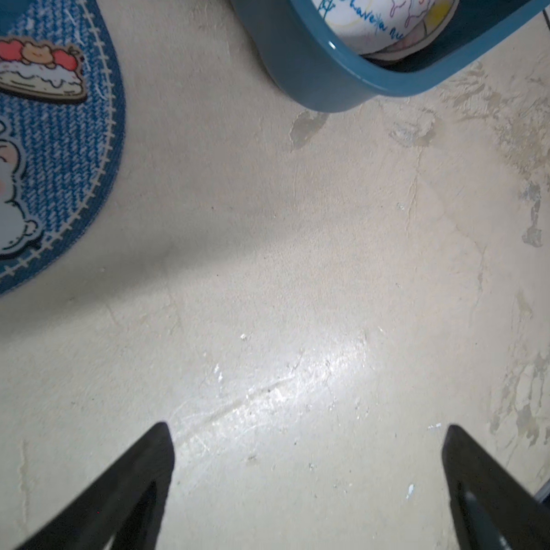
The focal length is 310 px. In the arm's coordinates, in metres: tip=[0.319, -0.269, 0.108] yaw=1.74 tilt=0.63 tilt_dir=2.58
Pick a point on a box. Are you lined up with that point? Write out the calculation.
Box: pixel (318, 70)
Where the gripper would land if lowered straight down: (252, 361)
Error right in the picture ≈ 0.014 m
Error up in the picture ≈ 0.126 m
Picture right, in the arm's axes = (cos(yaw), sin(yaw)) = (cos(1.74), sin(1.74)) = (-0.168, 0.986)
Picture up, in the arm's axes = (-sin(yaw), cos(yaw)) = (-0.986, -0.168)
Move = error right × picture right + error up × picture up = 0.014 × (-0.168, 0.986) + 0.126 × (-0.986, -0.168) = (-0.127, -0.007) m
Goal = tip + move = (0.319, -0.269) + (-0.127, -0.007) = (0.192, -0.276) m
Distance to move = √((-0.127)² + (-0.007)²) = 0.127 m
Lined up (within 0.02 m)? 0.127 ≥ 0.02, so no
